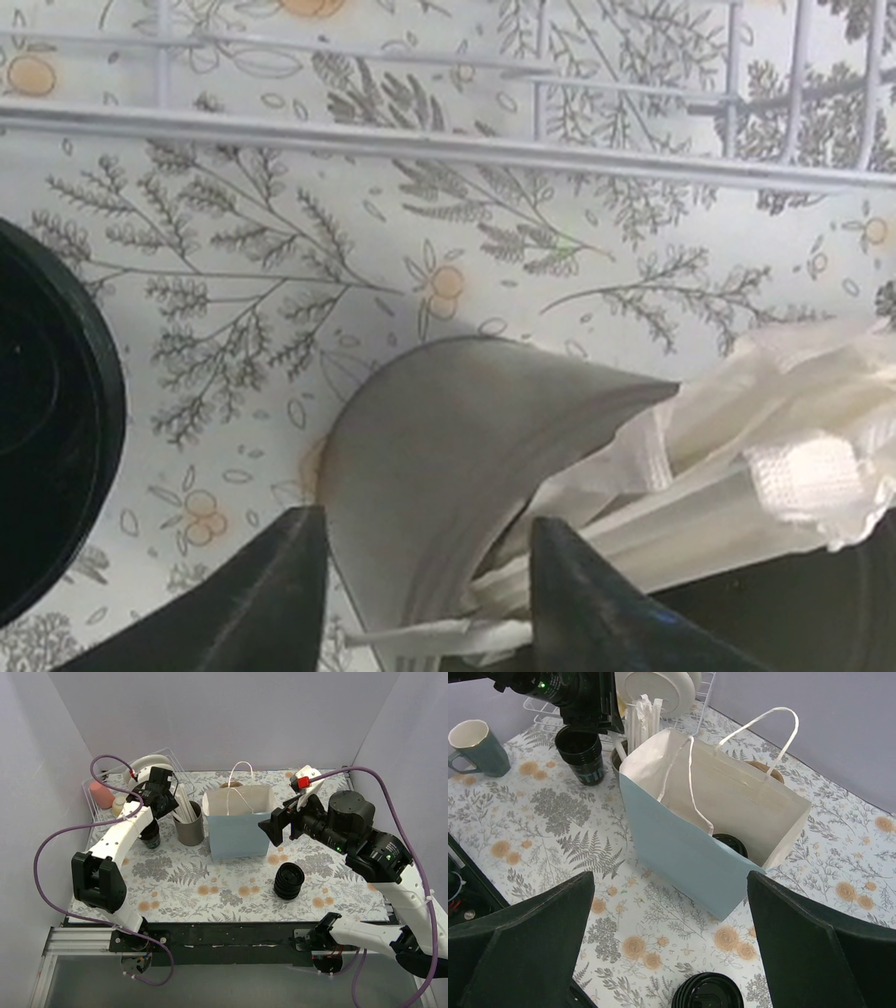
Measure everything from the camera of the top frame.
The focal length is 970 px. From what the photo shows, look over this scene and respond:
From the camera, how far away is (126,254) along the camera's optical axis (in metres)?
0.29

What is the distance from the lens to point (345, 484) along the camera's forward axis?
0.933 ft

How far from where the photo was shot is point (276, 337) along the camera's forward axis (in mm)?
308

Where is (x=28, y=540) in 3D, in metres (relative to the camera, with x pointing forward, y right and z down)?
(0.201, -0.090, 0.044)

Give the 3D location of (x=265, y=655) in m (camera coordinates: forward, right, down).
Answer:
(0.094, -0.018, 0.032)

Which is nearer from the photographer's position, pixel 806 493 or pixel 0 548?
pixel 806 493

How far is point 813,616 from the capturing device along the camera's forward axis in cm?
22.6

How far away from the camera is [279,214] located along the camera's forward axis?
1.005 feet

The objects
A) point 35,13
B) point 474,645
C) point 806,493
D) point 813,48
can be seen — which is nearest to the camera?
point 806,493

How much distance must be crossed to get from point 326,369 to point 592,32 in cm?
14.1

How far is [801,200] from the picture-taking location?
352 millimetres

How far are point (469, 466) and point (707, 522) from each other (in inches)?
2.54

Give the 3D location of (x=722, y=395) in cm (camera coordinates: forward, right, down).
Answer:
(11.6, 3.3, 0.7)

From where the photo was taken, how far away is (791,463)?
10.8 cm

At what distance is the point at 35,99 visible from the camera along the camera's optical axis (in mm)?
286

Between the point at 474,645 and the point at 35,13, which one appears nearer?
the point at 474,645

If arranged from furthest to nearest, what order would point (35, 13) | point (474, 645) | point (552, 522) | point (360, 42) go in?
point (360, 42) → point (35, 13) → point (474, 645) → point (552, 522)

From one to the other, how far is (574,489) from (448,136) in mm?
196

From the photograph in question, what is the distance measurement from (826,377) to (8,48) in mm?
258

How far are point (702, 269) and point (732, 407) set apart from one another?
0.24 metres

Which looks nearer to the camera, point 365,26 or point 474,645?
point 474,645

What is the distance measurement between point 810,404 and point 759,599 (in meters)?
0.15

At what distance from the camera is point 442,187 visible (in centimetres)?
31.9
